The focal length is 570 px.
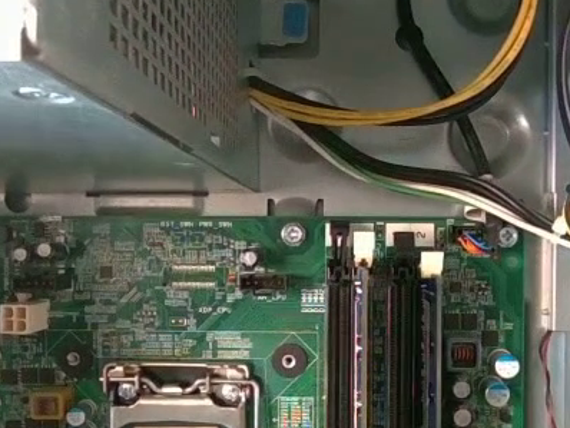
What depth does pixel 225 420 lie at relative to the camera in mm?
188

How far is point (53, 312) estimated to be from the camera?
0.660 feet

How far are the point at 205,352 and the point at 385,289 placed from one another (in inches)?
2.61

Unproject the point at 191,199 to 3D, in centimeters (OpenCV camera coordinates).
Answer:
(-3.3, -0.5, 20.4)

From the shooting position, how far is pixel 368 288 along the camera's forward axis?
0.179 metres

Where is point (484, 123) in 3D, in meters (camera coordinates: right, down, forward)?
(0.072, -0.032, 0.202)

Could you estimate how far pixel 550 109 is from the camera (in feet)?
0.642

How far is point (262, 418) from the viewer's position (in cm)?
19.2

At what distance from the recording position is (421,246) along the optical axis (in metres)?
0.186

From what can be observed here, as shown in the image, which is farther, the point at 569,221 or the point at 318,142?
the point at 318,142

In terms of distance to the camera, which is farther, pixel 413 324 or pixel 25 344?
pixel 25 344

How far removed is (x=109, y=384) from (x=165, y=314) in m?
0.030

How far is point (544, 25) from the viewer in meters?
0.198

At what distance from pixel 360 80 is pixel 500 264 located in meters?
0.081

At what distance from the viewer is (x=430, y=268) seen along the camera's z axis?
0.562 ft

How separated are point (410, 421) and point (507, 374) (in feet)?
0.119

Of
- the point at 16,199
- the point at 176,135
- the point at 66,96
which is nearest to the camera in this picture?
the point at 66,96

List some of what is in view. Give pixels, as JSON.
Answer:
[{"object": "ram", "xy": [368, 360]}]
